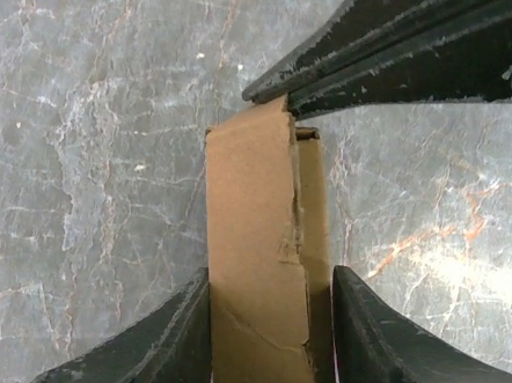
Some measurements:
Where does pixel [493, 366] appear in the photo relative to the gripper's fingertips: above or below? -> below
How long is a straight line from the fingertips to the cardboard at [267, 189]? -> about 38 millimetres
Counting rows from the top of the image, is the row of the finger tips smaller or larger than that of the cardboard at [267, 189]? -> larger
